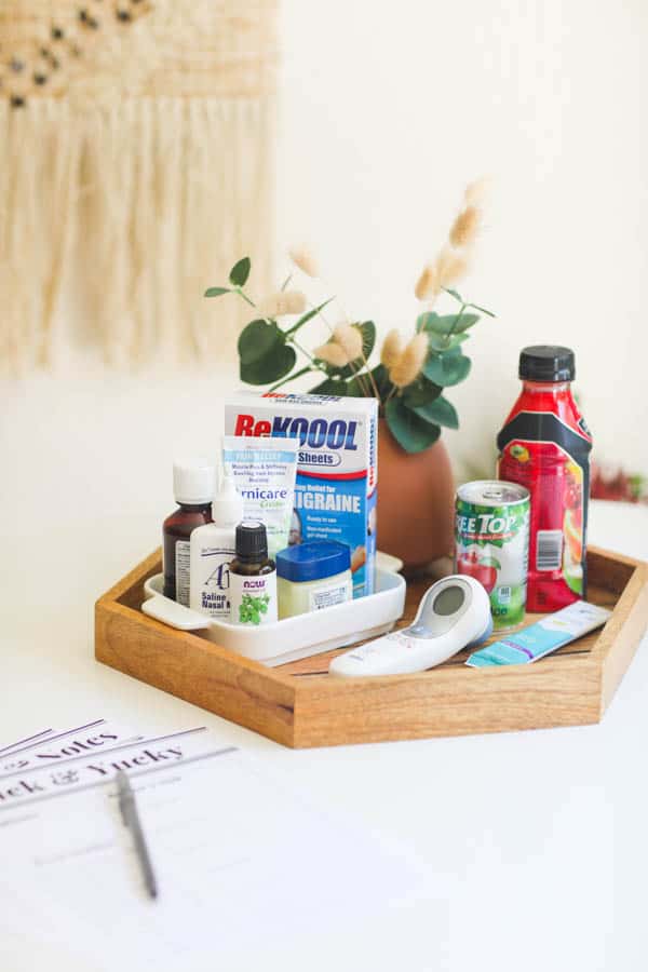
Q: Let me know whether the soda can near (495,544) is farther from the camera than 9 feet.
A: nope
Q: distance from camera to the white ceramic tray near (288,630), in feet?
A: 3.8 feet
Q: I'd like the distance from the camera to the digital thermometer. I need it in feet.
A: 3.9 feet
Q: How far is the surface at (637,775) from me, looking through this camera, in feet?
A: 3.6 feet
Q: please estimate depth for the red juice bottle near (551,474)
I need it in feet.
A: 4.1 feet
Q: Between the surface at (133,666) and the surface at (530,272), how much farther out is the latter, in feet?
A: 1.5 feet
